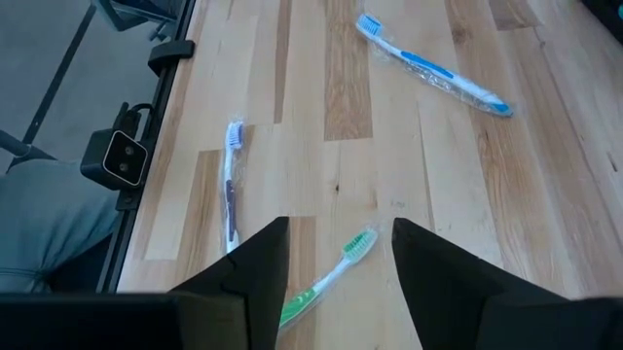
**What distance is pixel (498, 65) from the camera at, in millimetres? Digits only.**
299

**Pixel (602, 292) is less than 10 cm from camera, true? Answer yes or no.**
no

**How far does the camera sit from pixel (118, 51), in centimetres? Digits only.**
174.0

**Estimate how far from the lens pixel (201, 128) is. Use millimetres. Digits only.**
338

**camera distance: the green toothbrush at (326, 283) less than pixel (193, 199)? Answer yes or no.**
yes

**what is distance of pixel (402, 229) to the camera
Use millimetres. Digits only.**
94

